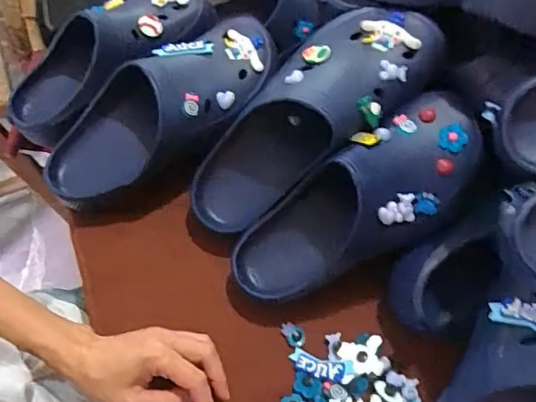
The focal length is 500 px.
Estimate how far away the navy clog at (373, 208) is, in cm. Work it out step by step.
Endpoints: (243, 291), (479, 127)
True size ≈ 26.6 cm
Size in pixels = √((479 − 243)² + (291 − 127)²) = 287 px
Distance = focal length × true size ÷ size in pixels = 500 × 26.6 ÷ 287 = 46.3 cm
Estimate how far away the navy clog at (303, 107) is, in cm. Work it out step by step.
Endpoints: (193, 212), (434, 21)
True size ≈ 30.9 cm
Size in pixels = √((434 − 193)² + (212 − 21)²) = 308 px
Distance = focal length × true size ÷ size in pixels = 500 × 30.9 ÷ 308 = 50.2 cm
